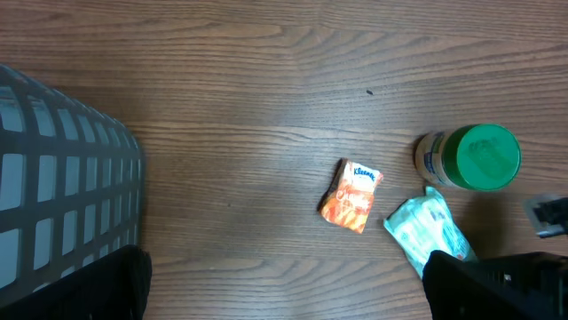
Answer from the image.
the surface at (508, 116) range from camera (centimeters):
36.4
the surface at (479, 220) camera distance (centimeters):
36.4
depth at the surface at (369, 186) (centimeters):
32.6
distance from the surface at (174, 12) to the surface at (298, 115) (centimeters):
19.4
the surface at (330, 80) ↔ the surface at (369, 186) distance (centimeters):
13.6
